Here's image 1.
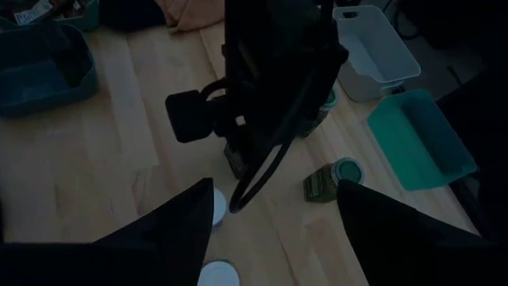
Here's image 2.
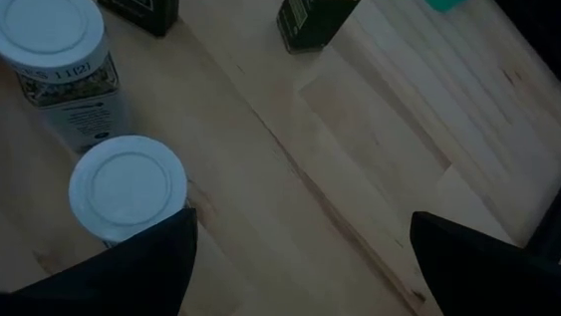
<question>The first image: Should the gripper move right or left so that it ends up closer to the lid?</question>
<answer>right</answer>
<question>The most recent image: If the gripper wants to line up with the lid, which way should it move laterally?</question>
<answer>left</answer>
